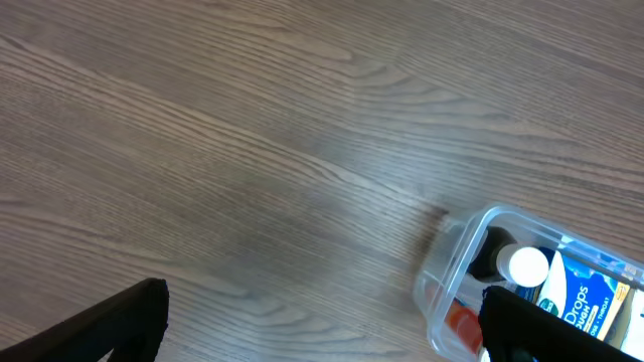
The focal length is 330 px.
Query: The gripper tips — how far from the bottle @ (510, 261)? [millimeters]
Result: 203
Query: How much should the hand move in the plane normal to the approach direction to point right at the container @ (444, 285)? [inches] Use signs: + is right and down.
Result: (4.0, 4.9)
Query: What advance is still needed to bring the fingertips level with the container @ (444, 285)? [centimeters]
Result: 13.4
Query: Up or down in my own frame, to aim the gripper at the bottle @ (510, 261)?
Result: down
